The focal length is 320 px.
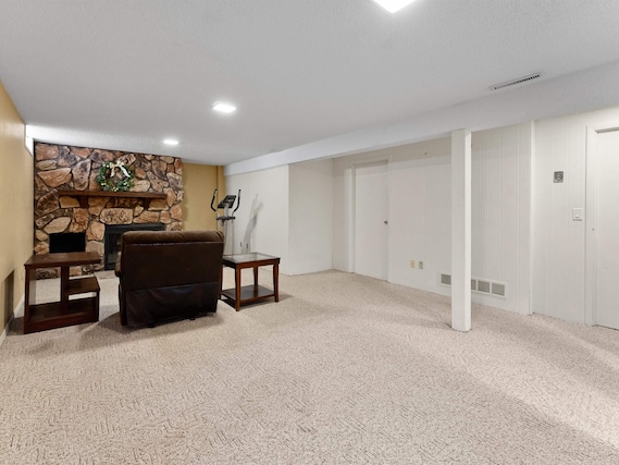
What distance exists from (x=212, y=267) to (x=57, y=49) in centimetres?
203

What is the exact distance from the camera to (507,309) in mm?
3622

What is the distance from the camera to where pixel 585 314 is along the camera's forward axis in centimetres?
318

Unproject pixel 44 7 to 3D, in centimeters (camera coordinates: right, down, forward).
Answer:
(-134, -113, 161)

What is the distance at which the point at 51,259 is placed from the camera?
3002 mm

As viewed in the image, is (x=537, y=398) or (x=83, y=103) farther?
(x=83, y=103)

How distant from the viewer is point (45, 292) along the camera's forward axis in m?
4.18

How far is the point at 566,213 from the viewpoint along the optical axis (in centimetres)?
328

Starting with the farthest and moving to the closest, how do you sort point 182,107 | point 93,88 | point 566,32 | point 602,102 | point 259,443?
point 182,107 → point 93,88 → point 602,102 → point 566,32 → point 259,443

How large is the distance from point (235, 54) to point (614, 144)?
341 centimetres

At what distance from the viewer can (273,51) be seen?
2.06 meters

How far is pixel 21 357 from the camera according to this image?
7.69 ft

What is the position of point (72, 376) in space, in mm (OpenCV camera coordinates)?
(-1567, 949, 2117)

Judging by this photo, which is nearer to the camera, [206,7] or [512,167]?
[206,7]

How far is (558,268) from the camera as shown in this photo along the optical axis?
132 inches

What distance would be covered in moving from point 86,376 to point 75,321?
117 centimetres

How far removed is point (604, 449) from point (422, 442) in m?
0.83

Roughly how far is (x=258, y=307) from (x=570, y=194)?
342 cm

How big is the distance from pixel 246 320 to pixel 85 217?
12.9 ft

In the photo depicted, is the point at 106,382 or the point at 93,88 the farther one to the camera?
the point at 93,88

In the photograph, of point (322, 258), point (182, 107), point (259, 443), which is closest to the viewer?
point (259, 443)

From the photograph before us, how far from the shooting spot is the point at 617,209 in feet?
9.89

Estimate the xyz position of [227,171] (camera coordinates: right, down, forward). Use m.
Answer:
(-1.80, -1.34, 7.13)
